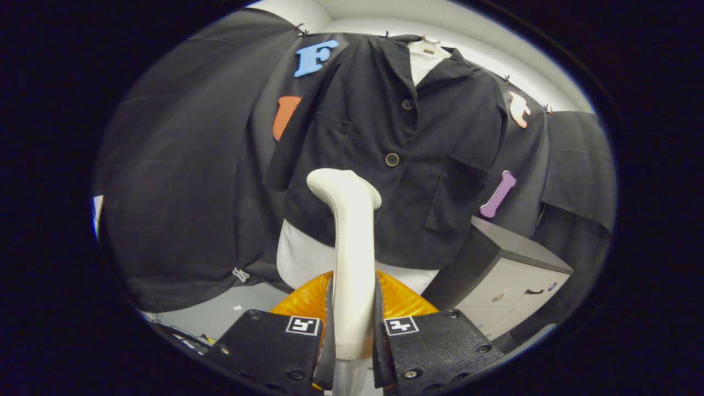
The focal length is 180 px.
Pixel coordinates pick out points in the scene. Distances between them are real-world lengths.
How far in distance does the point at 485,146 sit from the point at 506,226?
834 mm

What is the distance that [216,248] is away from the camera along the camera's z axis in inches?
32.01

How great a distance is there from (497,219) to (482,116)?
0.815 m

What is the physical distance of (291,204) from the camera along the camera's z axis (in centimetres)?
31.2

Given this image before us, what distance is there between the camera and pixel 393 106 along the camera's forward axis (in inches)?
11.05

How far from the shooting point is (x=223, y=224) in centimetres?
81.3

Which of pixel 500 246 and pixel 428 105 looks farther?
pixel 428 105

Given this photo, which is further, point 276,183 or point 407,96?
point 276,183

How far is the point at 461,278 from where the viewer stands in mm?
280

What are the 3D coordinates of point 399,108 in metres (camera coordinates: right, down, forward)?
(0.078, -0.198, 0.279)

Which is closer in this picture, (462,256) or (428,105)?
(428,105)

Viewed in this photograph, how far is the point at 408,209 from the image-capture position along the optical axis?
0.303 meters

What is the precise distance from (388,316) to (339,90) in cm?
38.3

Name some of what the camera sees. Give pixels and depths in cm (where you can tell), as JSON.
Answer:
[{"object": "white mannequin torso", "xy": [308, 256], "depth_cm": 31.8}, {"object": "grey cabinet", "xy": [511, 275]}, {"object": "white garment steamer", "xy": [352, 258], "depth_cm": 11.5}, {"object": "dark buttoned jacket", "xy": [384, 165], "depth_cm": 28.8}]

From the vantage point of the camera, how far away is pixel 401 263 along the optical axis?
0.305m

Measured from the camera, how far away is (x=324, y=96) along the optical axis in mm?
289

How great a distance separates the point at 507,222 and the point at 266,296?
1.728 m

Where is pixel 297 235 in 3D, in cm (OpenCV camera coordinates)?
(-11.3, 7.3, 31.6)
